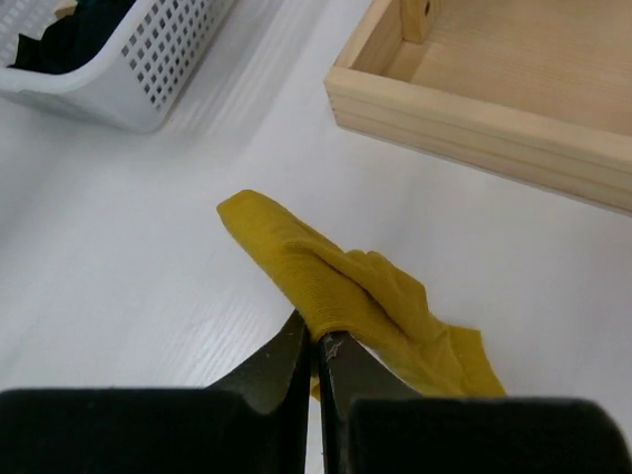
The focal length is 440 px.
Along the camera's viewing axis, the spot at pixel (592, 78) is 30.7 centimeters out.
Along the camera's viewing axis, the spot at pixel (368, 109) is 30.9 centimeters out.
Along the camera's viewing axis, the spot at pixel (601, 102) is 29.8 centimeters out.
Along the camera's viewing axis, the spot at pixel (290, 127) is 36.2 centimeters out.
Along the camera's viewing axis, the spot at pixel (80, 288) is 34.6 centimeters out.
